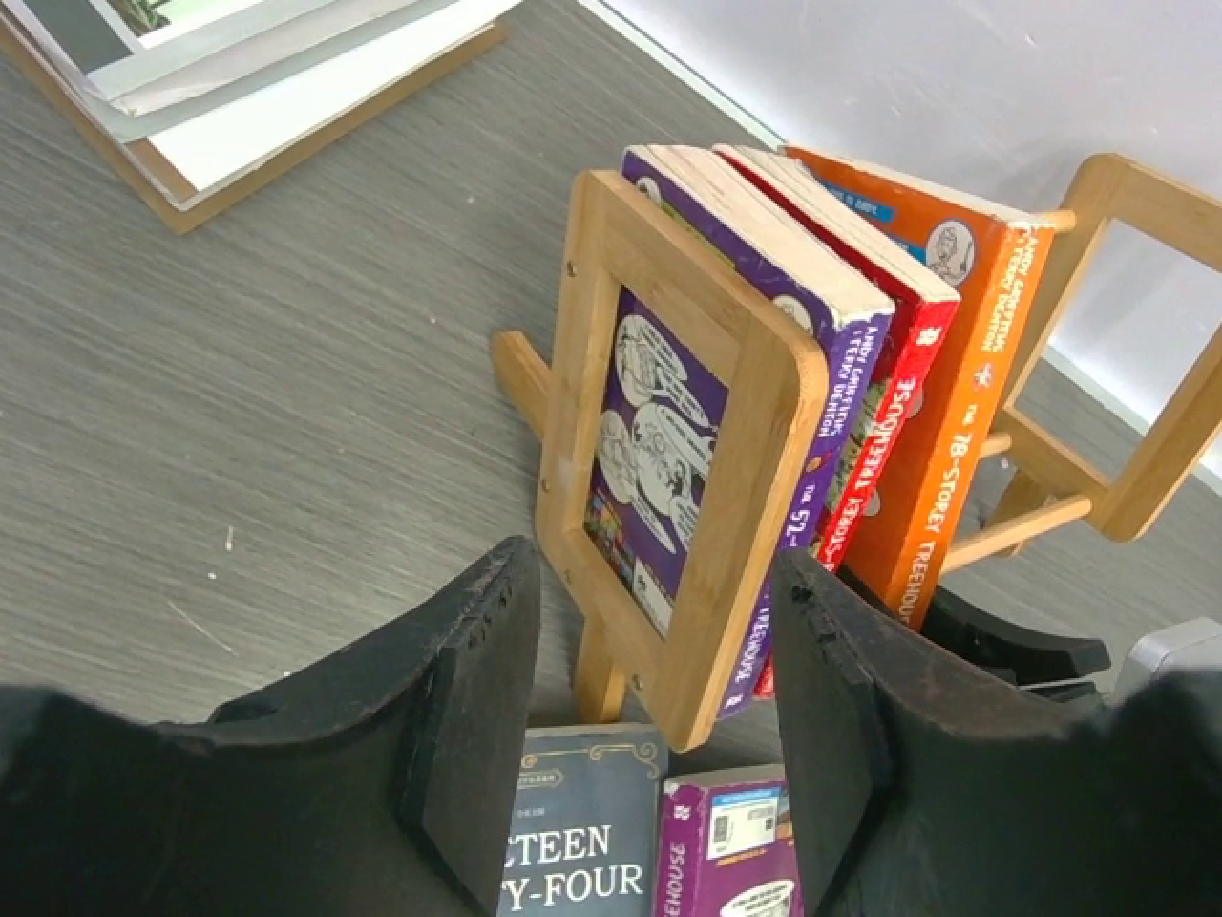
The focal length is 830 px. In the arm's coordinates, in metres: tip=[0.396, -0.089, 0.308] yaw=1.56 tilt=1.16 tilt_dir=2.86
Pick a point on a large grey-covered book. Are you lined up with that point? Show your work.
Large grey-covered book: pixel (583, 839)
Where the gripper would land, going straight down: (345, 609)
Gap right in the image: about 0.106 m
Gap up in the image: about -0.106 m
Image right, in the arm's axes = (cos(yaw), sin(yaw)) = (cos(1.56), sin(1.56)) = (0.011, 1.000)
Image up, in the arm's axes = (-sin(yaw), cos(yaw)) = (-1.000, 0.011)
Move = gap right * image right + gap up * image up = 0.106 * (0.011, 1.000) + (-0.106) * (-1.000, 0.011) = (0.107, 0.105) m
Goal = tip + move = (0.396, -0.089) + (0.107, 0.105) = (0.503, 0.016) m
Distance to move = sqrt(0.107^2 + 0.105^2) = 0.150 m
Lined up (within 0.02 m)? 0.150 >= 0.02, so no
